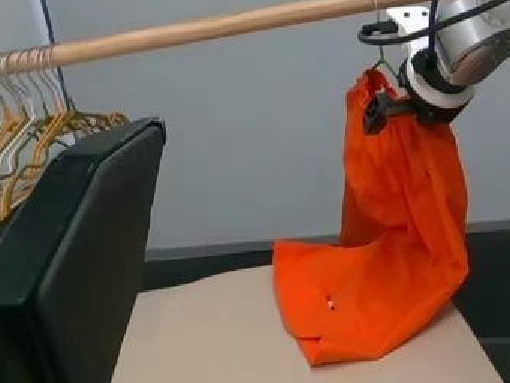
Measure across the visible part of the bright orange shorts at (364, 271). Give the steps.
Real size: about 24.5 cm
Edge pixels: (319, 364), (436, 125)
Size in pixels = sqrt((436 - 319)^2 + (364 - 125)^2) = 266 px
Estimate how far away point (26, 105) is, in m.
0.754
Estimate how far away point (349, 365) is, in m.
0.498
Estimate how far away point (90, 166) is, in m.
0.076
